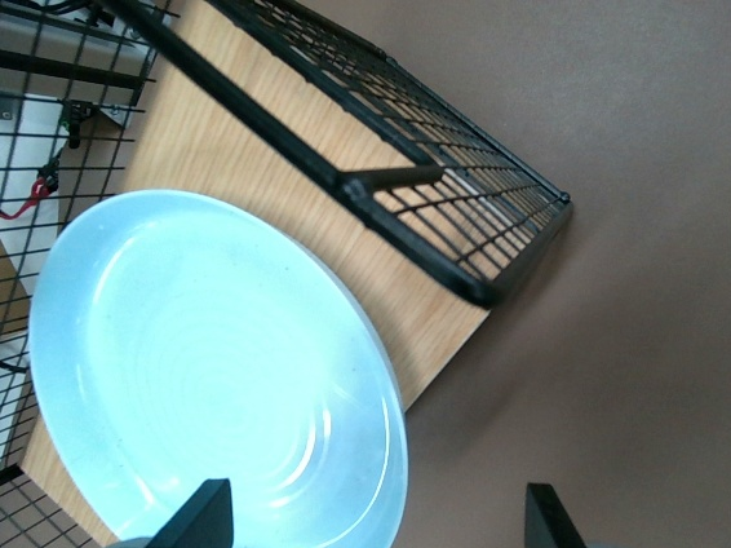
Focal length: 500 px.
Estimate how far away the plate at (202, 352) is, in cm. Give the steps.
Real size ≈ 17.9 cm
Edge pixels: (40, 275), (399, 521)
Size in pixels = √((399 − 40)² + (521 − 275)²) = 435 px
Distance = focal length × real size / size in pixels = 500 × 17.9 / 435 = 20.6 cm
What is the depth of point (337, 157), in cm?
17.2
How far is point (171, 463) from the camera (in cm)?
24.3
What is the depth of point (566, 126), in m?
0.294
